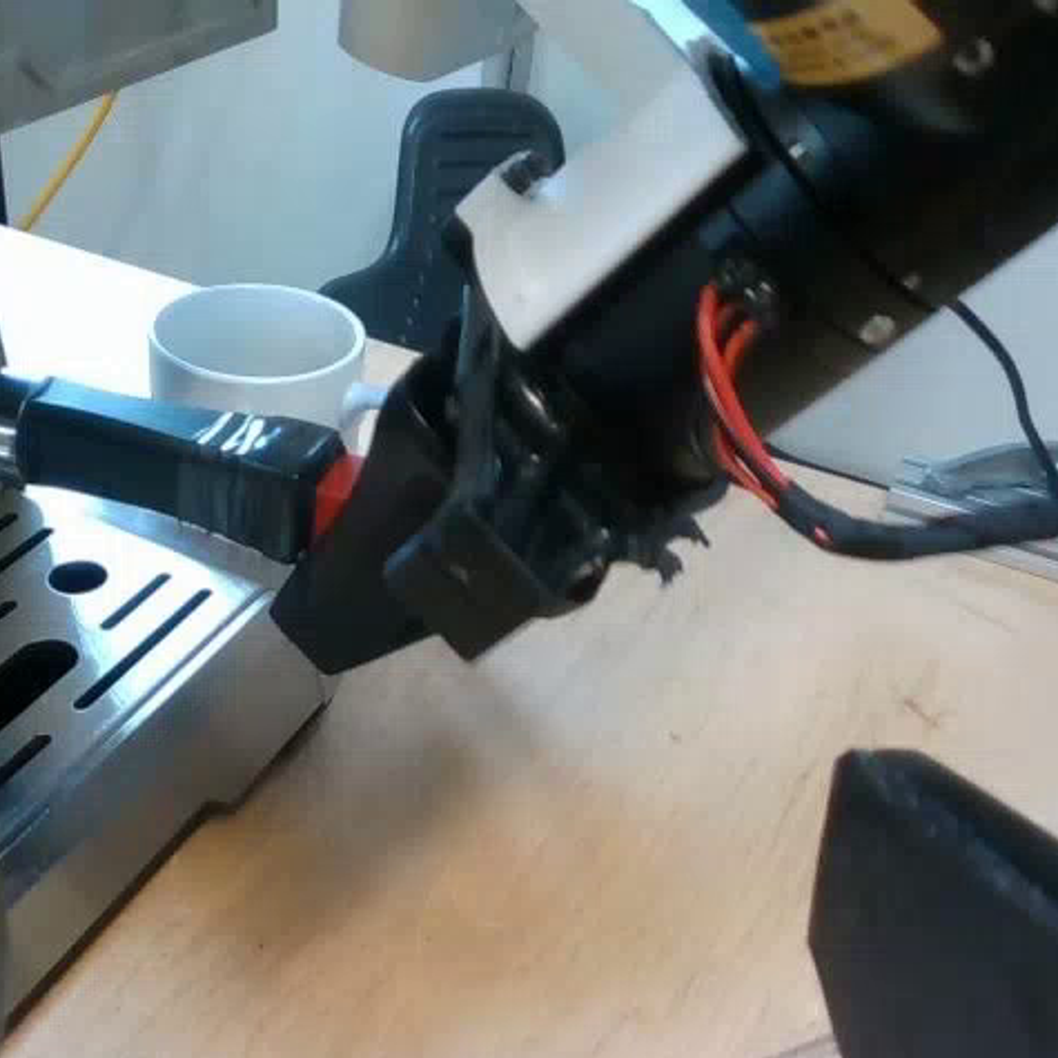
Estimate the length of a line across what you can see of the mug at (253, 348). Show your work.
Real size ≈ 8.2 cm
Edge pixels: (149, 333), (363, 365)
Size in the image = √((363 − 149)² + (365 − 333)²) = 216 px
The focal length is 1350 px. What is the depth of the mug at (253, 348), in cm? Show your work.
Depth = focal length × real size / size in the image = 1350 × 8.2 / 216 = 51.2 cm
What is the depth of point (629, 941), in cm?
39.9
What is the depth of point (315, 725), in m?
0.467
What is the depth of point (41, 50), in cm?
27.1
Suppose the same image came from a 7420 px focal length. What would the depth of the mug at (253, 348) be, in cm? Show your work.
Depth = focal length × real size / size in the image = 7420 × 8.2 / 216 = 281.7 cm
